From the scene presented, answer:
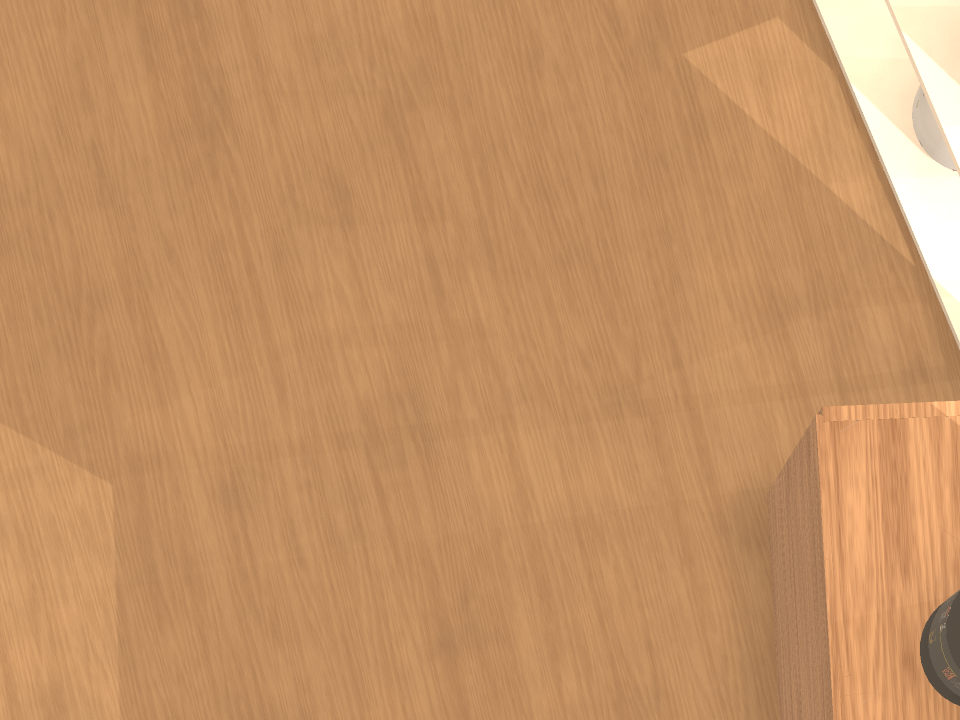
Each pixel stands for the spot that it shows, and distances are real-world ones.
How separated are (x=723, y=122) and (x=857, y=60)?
0.088 m

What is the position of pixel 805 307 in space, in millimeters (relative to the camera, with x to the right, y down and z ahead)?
(195, -31, 2407)

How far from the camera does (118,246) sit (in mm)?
2412

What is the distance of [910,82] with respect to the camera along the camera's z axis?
2417 millimetres

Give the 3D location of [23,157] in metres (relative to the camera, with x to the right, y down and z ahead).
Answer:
(-0.274, -0.122, 2.420)

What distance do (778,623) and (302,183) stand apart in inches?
15.30

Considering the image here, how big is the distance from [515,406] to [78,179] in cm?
29.6

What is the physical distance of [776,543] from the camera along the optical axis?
2337 millimetres

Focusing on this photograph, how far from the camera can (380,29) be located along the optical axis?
7.979 ft

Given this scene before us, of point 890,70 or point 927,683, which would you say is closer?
point 927,683

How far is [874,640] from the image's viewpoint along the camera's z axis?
6.682 feet

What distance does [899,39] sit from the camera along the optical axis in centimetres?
242.1

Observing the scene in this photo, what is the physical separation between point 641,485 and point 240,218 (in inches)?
11.36

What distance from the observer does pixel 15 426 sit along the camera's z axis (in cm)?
239.5

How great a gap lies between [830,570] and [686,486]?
0.355m

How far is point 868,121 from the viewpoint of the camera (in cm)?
241.4

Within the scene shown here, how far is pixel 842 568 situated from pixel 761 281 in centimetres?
39.8

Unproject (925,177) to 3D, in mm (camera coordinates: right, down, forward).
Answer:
(266, -109, 2408)

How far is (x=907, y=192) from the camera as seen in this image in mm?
2407

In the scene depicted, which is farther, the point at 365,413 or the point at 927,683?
the point at 365,413
